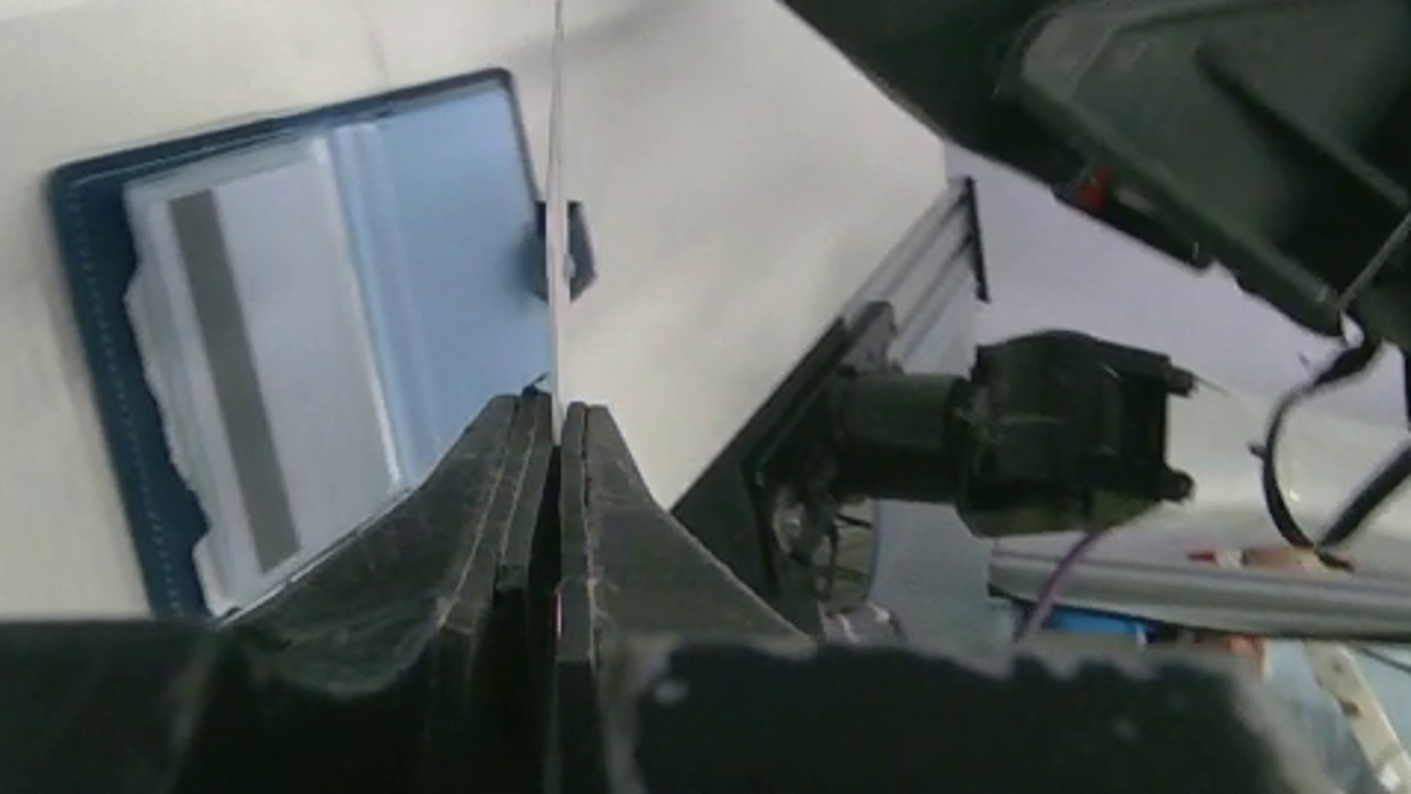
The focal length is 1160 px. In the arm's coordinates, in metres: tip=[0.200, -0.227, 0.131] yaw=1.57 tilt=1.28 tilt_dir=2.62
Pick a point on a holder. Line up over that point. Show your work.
Holder: at (411, 234)
Where the gripper would land: (6, 401)
Gap right in the picture ~ 0.105 m
Gap up in the picture ~ 0.044 m
Picture right, in the arm's axes = (cos(yaw), sin(yaw)) = (cos(1.57), sin(1.57)) = (0.001, 1.000)
Picture up, in the arm's axes = (-sin(yaw), cos(yaw)) = (-1.000, 0.001)
Move = gap right * picture right + gap up * picture up = 0.105 * (0.001, 1.000) + 0.044 * (-1.000, 0.001) = (-0.044, 0.105) m
Target = tip + move = (0.200, -0.227) + (-0.044, 0.105) = (0.156, -0.122) m
Distance to move = sqrt((-0.044)**2 + 0.105**2) = 0.114 m
Lined up already (within 0.02 m)? 0.114 >= 0.02, so no
